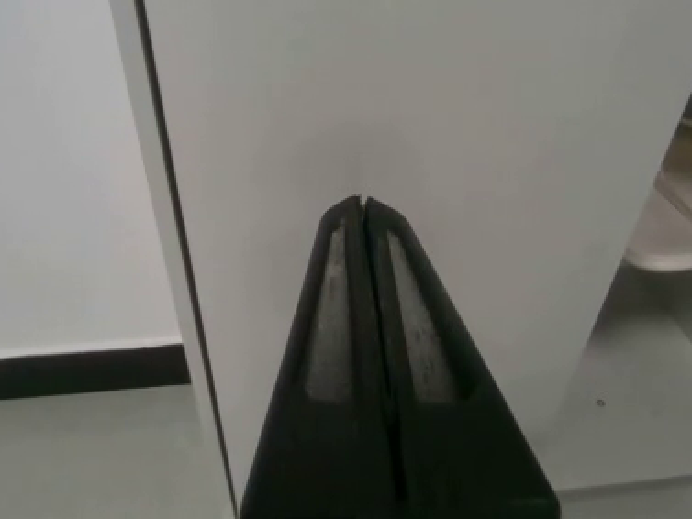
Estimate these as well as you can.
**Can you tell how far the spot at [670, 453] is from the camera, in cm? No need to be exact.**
approx. 54 centimetres

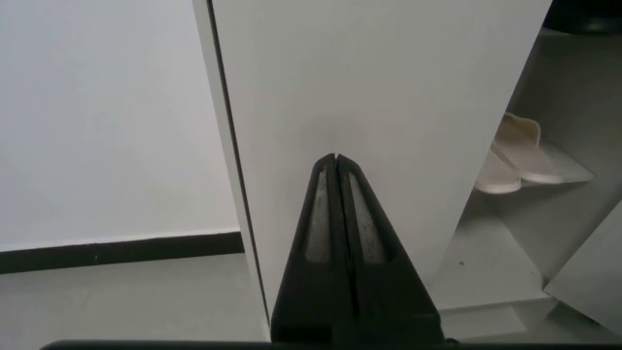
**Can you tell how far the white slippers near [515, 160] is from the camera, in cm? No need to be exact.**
approx. 42 centimetres

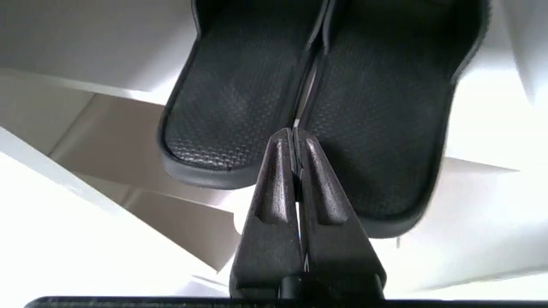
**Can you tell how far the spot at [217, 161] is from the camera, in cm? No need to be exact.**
approx. 19 centimetres

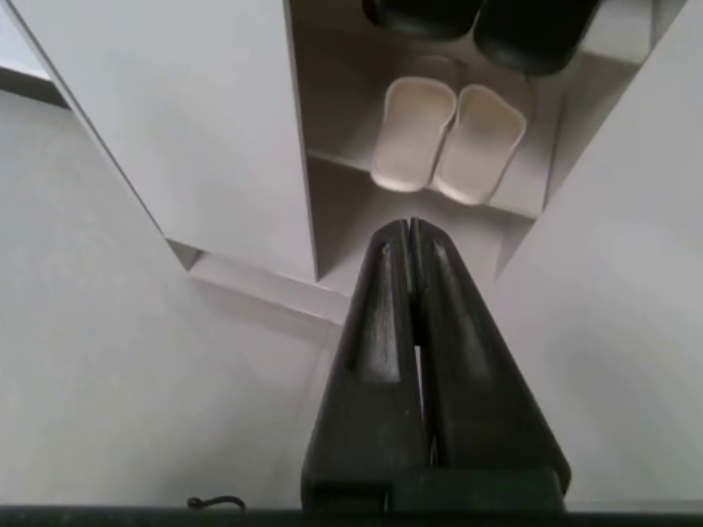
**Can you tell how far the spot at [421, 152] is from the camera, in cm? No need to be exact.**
approx. 57 centimetres

